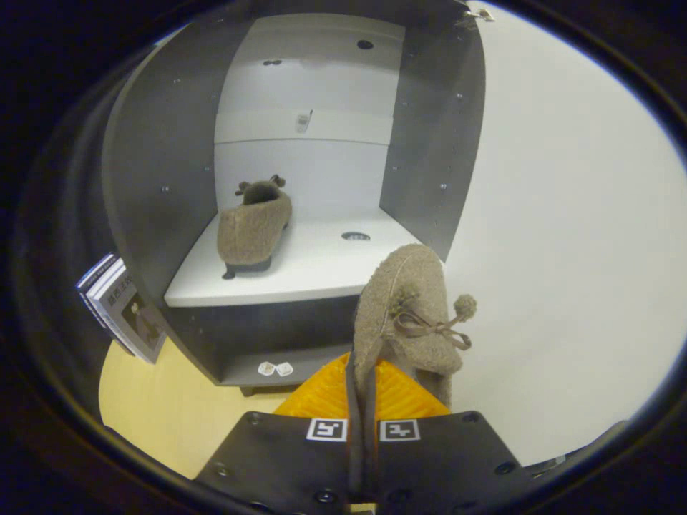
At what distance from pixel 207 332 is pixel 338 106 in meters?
0.49

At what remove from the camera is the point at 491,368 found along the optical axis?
20.1 cm

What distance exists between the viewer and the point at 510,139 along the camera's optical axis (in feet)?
0.51

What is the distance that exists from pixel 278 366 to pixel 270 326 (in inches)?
3.77

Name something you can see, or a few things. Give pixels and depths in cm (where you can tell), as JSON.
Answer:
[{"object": "white shelf", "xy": [303, 275], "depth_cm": 22.0}, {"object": "shoe cabinet", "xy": [152, 179]}]

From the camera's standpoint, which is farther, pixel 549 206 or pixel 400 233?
pixel 400 233

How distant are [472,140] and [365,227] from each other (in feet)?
0.72

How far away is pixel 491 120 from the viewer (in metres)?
0.17

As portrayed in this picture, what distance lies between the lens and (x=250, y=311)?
419 mm

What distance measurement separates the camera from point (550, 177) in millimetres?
126

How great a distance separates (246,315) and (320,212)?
26.4cm

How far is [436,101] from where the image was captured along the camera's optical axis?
254 millimetres

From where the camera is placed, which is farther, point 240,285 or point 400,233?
point 400,233

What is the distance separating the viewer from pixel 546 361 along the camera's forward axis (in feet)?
0.43

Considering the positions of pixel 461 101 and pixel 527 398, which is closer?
pixel 527 398

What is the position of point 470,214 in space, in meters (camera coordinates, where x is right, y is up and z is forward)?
(0.142, 0.058, 0.233)

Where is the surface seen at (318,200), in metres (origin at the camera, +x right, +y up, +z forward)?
(-0.053, 0.131, 0.458)

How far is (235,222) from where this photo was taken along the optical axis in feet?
0.63
